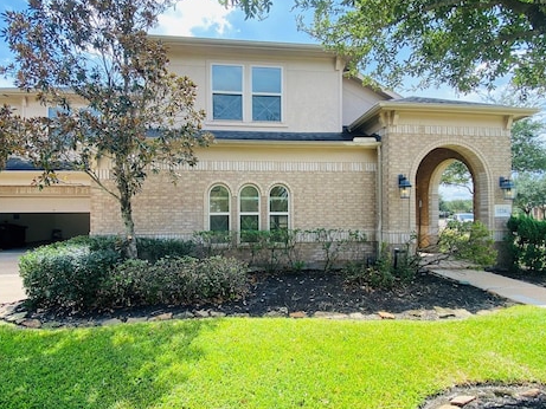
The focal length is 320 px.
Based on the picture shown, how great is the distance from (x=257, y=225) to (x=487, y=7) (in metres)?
7.41

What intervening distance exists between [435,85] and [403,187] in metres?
3.75

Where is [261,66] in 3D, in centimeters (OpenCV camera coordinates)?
(-44, -485, 1149)

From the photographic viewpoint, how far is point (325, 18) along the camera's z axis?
5856 mm

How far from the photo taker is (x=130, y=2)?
23.0 ft

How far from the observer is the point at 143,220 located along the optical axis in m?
9.57

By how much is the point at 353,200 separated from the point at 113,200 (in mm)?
7336

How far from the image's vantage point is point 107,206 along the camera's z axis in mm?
9422

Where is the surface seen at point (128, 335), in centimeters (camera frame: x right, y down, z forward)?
(-225, 204, 491)

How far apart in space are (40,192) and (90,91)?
9.08 metres

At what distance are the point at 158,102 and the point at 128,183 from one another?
202 cm

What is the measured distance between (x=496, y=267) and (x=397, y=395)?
8.99m

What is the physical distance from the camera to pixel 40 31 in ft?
21.6

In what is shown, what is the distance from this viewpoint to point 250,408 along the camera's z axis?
307 cm

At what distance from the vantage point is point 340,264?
33.4ft

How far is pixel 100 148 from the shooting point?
655 centimetres

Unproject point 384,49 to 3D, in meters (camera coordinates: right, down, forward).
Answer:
(2.01, -2.82, 5.95)

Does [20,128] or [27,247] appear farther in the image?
[27,247]

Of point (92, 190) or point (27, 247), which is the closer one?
point (92, 190)

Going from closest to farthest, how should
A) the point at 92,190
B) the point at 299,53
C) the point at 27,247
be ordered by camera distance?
the point at 92,190, the point at 299,53, the point at 27,247

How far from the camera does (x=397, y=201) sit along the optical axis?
31.8ft

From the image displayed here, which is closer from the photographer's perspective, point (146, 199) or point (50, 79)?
point (50, 79)

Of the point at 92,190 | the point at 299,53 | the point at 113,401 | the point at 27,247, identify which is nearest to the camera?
the point at 113,401
